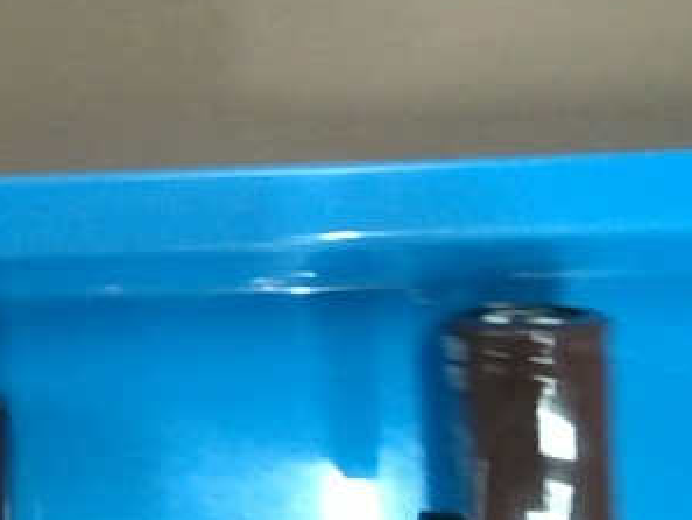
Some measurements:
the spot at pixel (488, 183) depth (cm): 15.4
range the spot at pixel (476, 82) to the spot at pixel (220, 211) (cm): 6.5
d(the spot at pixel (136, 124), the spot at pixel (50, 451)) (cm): 6.8
